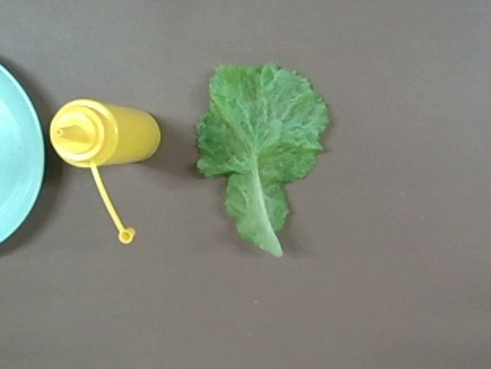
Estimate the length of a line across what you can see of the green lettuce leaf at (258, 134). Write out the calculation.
Real size ≈ 14.0 cm
Edges: (228, 213), (284, 68)
Size in pixels = √((284 - 228)² + (213 - 68)²) = 155 px
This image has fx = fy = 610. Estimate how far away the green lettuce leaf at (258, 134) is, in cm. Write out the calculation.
Distance from the camera = focal length · real size / size in pixels = 610 · 14.0 / 155 = 55.1 cm
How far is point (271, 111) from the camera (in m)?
0.543
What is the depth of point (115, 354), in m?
0.592
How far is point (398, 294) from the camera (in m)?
0.581
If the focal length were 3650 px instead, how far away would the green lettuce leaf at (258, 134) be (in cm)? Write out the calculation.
Distance from the camera = focal length · real size / size in pixels = 3650 · 14.0 / 155 = 329.7 cm
